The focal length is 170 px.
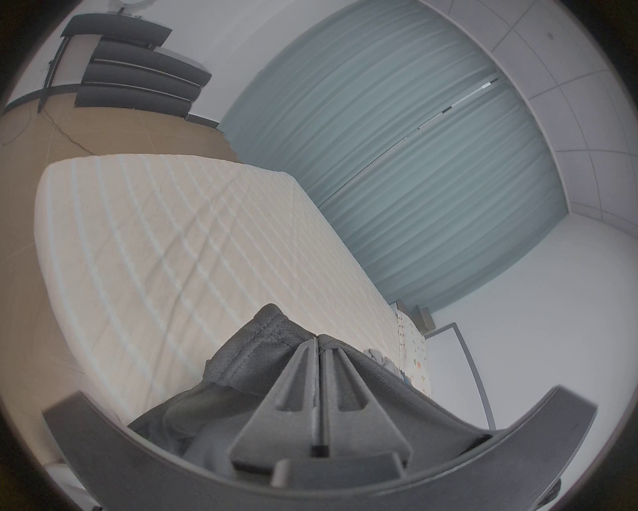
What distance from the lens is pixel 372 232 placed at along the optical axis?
1.59 metres

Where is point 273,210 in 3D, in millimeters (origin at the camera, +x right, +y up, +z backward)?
(-214, 214, -805)

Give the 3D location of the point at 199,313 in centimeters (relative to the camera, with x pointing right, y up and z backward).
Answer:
(-25.8, -12.6, -31.8)

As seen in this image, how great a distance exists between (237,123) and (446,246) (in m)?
2.61

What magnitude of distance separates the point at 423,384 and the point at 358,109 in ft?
7.37

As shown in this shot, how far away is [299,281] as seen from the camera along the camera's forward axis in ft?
2.17

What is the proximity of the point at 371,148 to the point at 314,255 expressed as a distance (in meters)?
1.16

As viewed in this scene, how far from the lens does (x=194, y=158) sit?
532mm

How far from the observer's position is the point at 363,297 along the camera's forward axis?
3.557 feet

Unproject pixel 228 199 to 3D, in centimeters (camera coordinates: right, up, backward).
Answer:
(-33.6, 21.0, -59.0)

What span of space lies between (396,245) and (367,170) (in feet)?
2.45

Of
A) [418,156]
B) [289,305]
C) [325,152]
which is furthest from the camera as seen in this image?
[325,152]

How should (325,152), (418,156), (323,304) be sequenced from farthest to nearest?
1. (325,152)
2. (418,156)
3. (323,304)

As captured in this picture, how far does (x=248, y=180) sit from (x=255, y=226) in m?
0.31

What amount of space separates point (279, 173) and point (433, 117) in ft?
4.66

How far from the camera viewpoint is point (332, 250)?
1.11m

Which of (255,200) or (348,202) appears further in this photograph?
(348,202)

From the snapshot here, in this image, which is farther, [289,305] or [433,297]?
[433,297]

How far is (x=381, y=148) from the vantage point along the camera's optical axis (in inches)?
51.55

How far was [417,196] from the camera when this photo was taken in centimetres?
136.4

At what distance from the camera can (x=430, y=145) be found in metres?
1.17

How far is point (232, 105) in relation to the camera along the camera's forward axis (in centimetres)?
150.7
